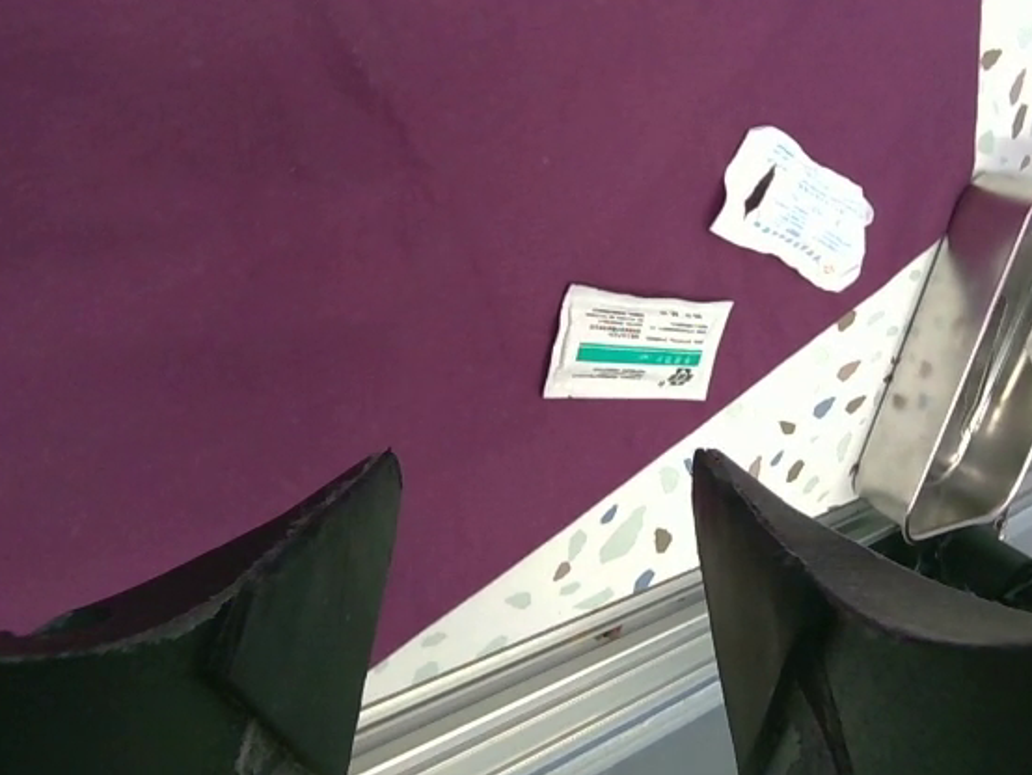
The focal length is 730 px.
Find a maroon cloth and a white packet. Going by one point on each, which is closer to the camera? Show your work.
Maroon cloth: at (317, 136), depth: about 21.2 cm
White packet: at (623, 347), depth: about 30.6 cm
Depths: 21.2 < 30.6
Closer: maroon cloth
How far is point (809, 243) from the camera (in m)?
0.343
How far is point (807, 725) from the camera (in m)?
0.077
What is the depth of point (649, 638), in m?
0.415
